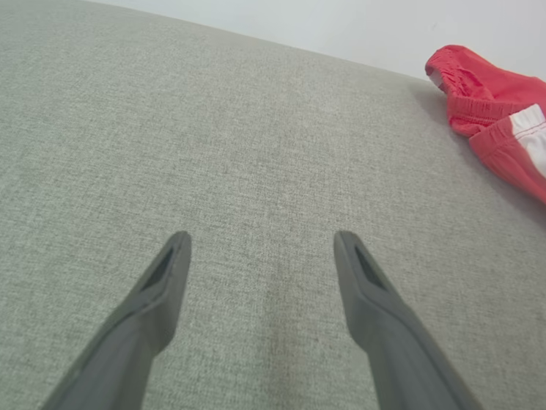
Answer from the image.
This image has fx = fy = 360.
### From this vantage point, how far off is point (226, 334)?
13.9 centimetres.

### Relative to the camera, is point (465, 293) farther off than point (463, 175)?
No.

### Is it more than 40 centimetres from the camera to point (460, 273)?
No.

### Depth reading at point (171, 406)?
12.0 centimetres.

